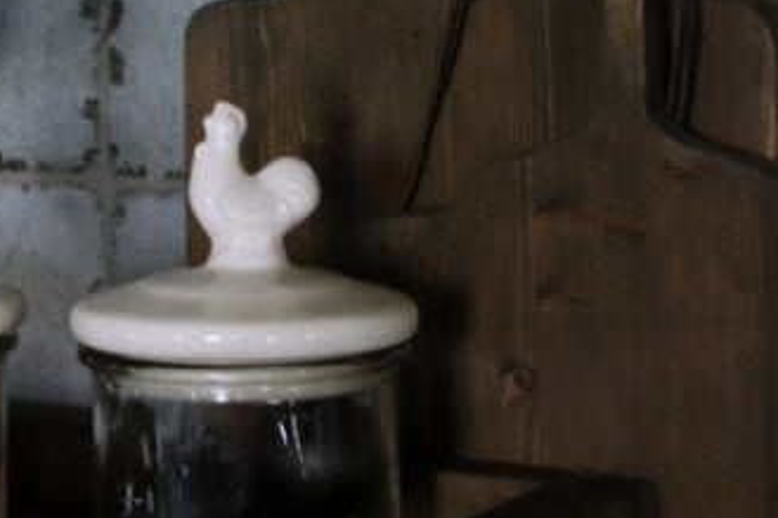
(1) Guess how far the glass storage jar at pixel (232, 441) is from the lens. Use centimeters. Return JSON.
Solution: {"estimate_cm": 149.8}
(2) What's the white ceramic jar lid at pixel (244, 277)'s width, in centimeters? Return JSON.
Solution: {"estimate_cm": 12.8}
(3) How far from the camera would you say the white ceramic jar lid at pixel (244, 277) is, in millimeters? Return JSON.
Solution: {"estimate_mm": 1491}
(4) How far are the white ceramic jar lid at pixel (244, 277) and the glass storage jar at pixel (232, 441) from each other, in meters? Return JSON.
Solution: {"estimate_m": 0.064}
